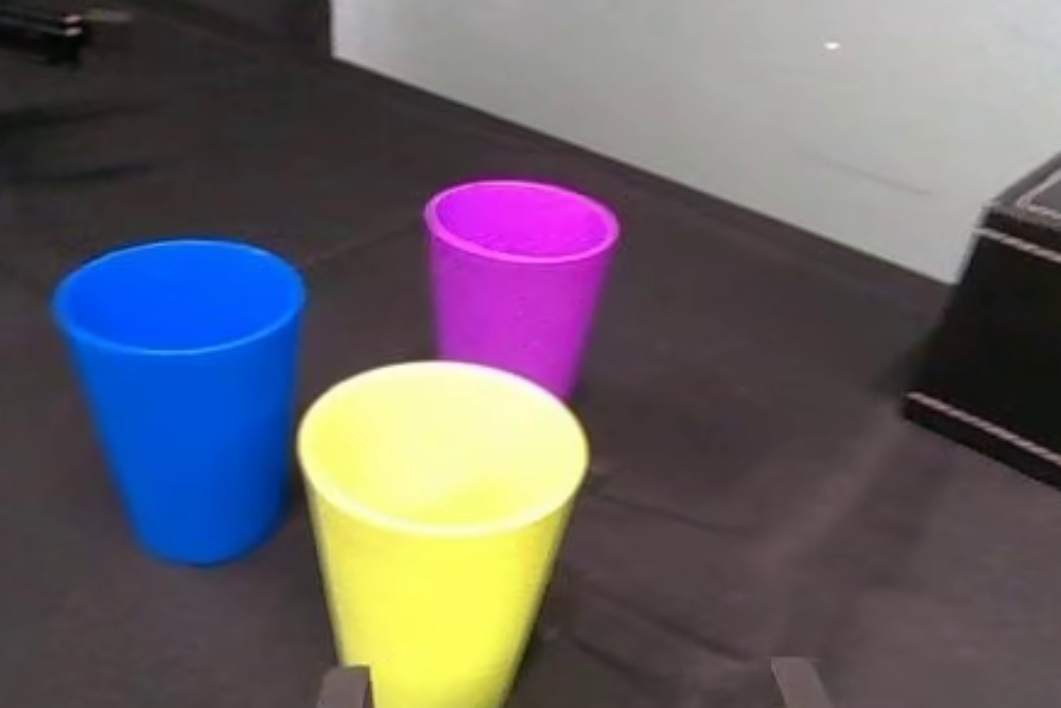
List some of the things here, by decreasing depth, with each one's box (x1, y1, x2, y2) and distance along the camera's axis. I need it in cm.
purple cup: [423, 180, 621, 399]; 29.9 cm
blue cup: [54, 238, 307, 564]; 25.7 cm

